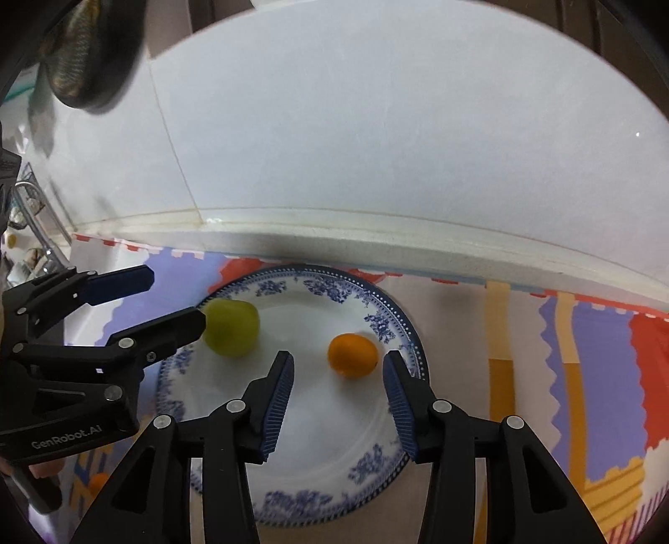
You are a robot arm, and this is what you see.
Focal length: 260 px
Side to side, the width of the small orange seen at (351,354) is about 1.4 inches.
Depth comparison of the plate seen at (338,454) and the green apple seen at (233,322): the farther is the green apple.
